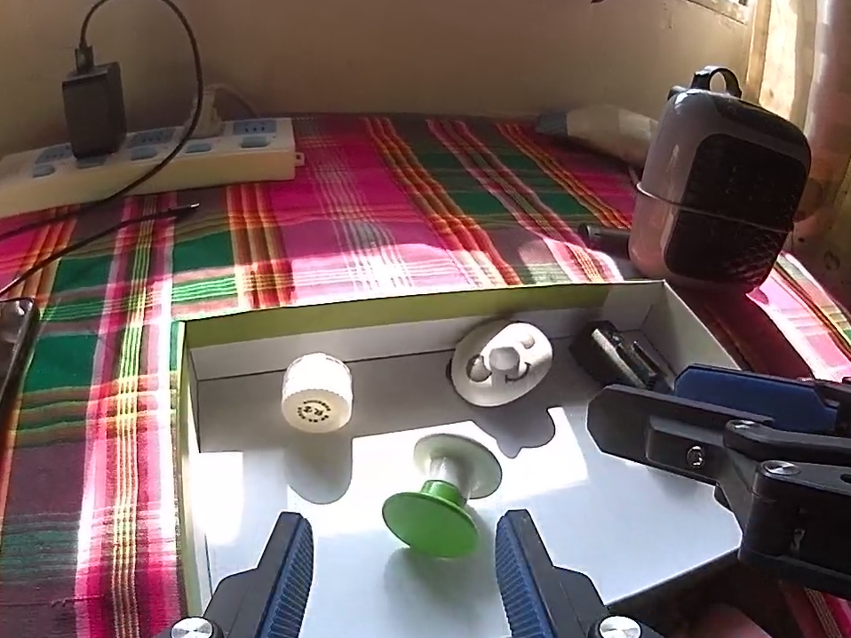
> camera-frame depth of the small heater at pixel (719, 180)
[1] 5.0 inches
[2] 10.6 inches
2
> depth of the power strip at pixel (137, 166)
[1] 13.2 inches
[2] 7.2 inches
1
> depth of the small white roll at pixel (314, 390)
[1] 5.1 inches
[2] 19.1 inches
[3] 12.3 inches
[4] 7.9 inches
4
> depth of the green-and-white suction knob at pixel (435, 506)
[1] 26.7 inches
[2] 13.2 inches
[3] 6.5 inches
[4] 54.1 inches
3
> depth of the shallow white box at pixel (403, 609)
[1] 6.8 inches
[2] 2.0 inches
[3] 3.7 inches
1
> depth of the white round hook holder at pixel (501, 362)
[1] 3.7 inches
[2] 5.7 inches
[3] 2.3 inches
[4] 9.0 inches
4
